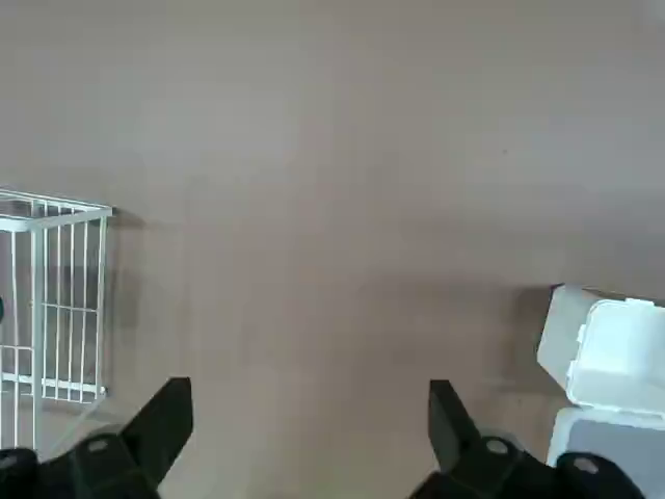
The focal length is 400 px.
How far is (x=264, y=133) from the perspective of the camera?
57.7 centimetres

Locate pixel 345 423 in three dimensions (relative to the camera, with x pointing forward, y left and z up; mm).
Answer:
(665, -19, -279)

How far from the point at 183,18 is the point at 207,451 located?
67.1 cm

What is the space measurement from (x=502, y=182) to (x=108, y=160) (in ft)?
1.893

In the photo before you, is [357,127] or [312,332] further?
[312,332]

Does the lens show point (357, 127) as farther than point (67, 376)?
No

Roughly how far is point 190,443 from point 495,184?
0.642 meters

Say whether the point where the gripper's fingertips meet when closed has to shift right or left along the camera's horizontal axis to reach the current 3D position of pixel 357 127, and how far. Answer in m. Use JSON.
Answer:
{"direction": "right", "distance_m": 0.042}

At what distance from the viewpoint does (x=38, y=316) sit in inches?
20.70

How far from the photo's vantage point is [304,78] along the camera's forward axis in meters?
0.562

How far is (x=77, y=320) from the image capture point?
2.070ft

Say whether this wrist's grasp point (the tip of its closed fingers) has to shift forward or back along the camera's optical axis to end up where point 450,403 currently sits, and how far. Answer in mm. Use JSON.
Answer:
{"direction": "back", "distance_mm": 39}

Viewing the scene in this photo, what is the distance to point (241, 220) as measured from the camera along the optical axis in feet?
1.973

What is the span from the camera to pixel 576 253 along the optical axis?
0.606 m

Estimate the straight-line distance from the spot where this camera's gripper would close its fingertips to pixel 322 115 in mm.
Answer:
484

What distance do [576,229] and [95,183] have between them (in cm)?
71.9

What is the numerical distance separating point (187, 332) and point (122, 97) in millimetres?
360

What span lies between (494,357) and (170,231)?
1.770 feet

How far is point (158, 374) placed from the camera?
65.1 centimetres

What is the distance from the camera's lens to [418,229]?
60.2cm

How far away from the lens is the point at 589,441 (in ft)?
1.995

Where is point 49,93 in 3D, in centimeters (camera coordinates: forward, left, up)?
(56.8, 40.5, 23.1)

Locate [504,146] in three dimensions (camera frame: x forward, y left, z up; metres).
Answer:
(0.577, -0.245, 0.157)

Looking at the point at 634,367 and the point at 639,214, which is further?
the point at 634,367

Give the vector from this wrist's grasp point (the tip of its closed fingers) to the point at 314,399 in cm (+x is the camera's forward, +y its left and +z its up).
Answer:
(50.1, 2.4, -18.5)
